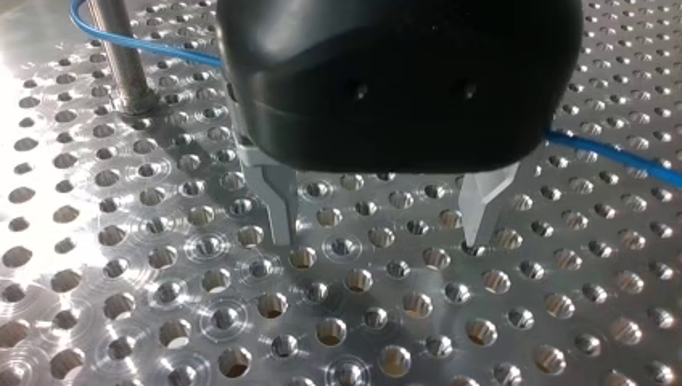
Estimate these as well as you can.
The distance separating point column 190, row 235 and the upright post at column 121, row 55 is roughly 7.9 cm.
The distance between the lens and the upright post at column 121, row 55 is 18.8 cm.
Point column 497, row 235 and point column 155, row 106 differ in depth, and the closer of them is point column 497, row 235.
The range from the camera to point column 238, row 307 is 14.8 cm.
The distance between the lens and point column 457, row 319 is 14.9 cm.
In this image, the depth of point column 626, row 211 is roughly 18.4 cm.
In this image, the depth of point column 642, row 240 is roughly 17.5 cm.
Point column 190, row 235 appears at a camera distance of 16.5 cm.
